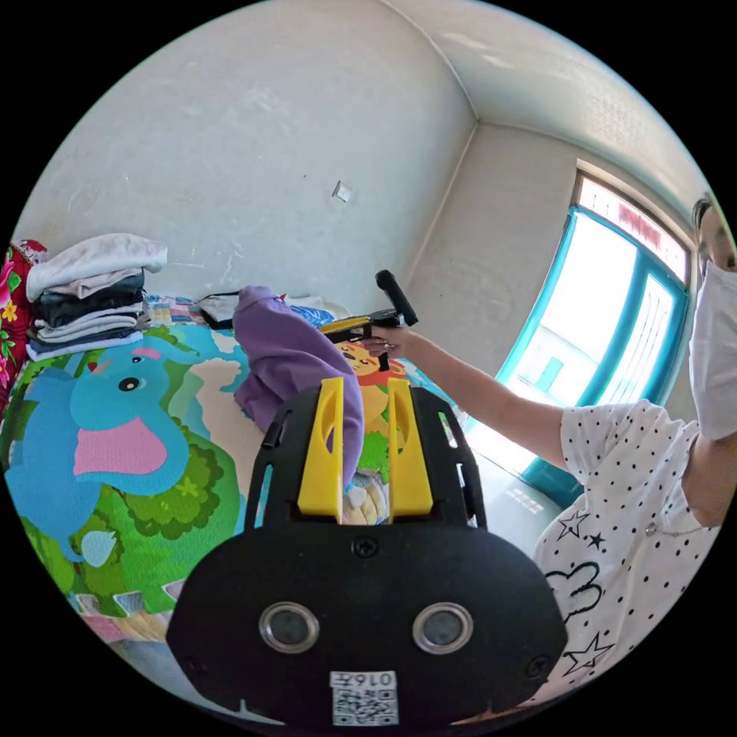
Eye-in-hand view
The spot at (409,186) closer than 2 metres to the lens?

yes

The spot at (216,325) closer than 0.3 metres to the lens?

no

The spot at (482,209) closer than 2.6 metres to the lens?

yes

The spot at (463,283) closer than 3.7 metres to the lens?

yes

